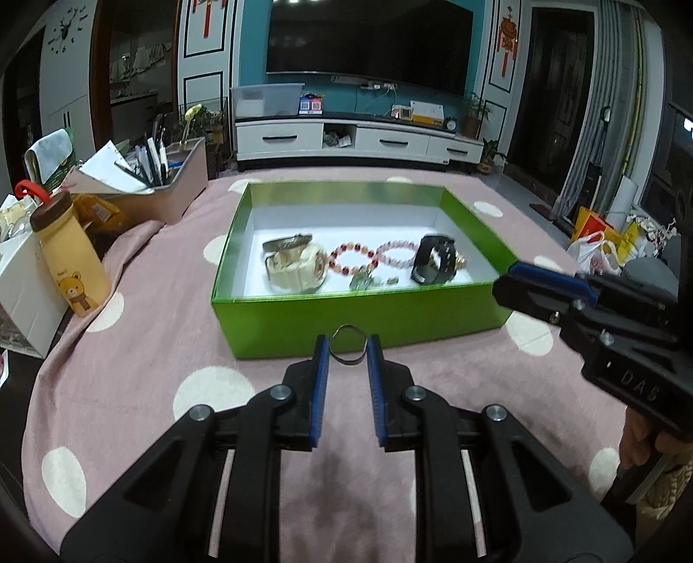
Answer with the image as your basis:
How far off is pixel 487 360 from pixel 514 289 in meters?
0.137

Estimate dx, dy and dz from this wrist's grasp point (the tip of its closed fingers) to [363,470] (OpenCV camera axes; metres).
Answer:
(0.012, 0.100, 0.017)

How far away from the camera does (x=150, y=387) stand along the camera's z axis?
0.546ft

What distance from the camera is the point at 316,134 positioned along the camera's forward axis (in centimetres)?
164.5

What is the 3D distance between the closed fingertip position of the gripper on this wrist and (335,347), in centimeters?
8.7

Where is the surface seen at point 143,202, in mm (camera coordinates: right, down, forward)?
(-313, -112, 311)

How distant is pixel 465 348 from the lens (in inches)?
9.20

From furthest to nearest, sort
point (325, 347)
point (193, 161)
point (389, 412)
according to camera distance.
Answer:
point (193, 161) → point (325, 347) → point (389, 412)

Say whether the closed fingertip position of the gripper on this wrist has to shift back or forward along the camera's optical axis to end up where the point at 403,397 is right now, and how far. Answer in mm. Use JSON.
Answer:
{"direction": "back", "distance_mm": 53}

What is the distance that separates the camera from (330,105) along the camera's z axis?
179.3cm

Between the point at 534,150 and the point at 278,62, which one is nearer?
the point at 278,62

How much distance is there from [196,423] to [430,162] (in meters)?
2.283

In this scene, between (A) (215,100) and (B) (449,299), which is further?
(A) (215,100)

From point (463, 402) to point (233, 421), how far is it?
19.0 centimetres

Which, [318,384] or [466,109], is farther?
[466,109]

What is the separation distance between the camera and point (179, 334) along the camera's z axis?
213 mm

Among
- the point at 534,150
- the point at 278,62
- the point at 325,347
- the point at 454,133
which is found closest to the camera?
the point at 325,347

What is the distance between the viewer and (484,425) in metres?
0.062

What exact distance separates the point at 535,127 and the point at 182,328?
336.6cm

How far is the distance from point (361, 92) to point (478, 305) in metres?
2.133

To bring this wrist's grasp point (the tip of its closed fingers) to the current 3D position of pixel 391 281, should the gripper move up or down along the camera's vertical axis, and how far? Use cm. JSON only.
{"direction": "up", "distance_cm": 2.7}

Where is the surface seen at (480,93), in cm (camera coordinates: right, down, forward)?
(126.4, -171.7, 185.2)

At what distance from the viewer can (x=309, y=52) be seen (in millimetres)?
1417

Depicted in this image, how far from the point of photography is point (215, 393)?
0.179 m

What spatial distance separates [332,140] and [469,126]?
1.309 metres

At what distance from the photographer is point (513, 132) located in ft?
7.143

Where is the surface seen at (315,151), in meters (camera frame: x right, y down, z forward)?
(-0.221, -0.864, 1.727)
